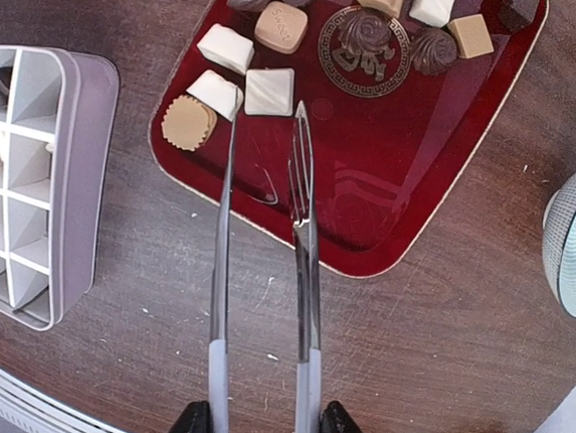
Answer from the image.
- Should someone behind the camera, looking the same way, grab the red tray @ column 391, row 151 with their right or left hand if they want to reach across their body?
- Left.
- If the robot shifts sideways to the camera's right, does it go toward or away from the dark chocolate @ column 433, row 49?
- Toward.
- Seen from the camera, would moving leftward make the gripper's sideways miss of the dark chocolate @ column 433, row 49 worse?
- Yes.
